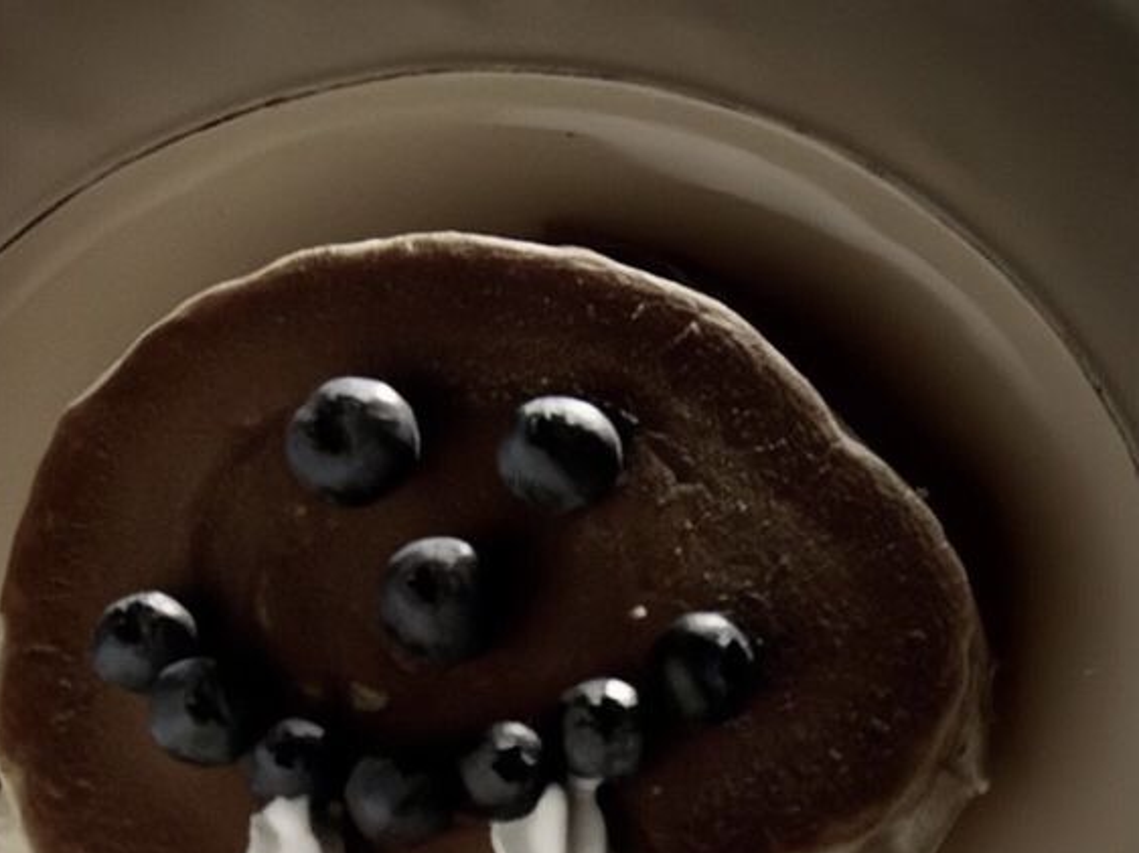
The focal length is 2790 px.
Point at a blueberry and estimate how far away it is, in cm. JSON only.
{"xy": [353, 440], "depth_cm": 30.8}
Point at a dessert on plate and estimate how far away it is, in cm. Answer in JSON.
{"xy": [467, 679], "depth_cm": 31.5}
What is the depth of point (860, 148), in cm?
34.2
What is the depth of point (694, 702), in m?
0.30
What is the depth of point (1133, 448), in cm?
33.4
